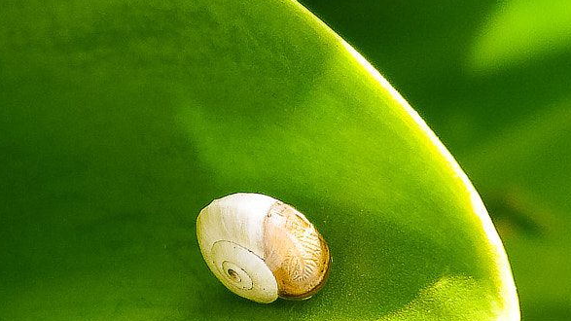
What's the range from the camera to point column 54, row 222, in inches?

Approximately 6.0 inches

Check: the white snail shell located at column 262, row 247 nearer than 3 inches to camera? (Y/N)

N

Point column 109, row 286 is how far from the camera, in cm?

Approximately 14.6 centimetres

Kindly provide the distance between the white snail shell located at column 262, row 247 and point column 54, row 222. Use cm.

Approximately 2.8 centimetres

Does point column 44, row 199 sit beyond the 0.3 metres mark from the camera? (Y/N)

N

